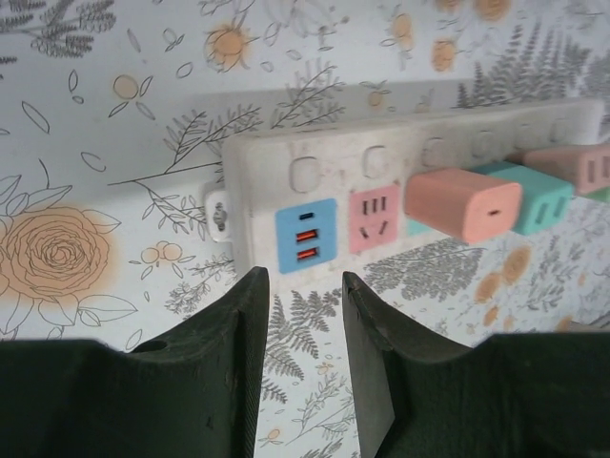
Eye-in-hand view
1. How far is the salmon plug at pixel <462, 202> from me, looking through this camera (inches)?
Approx. 7.0 inches
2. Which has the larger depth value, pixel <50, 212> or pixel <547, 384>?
Pixel <50, 212>
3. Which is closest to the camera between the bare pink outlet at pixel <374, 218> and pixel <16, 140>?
Pixel <16, 140>
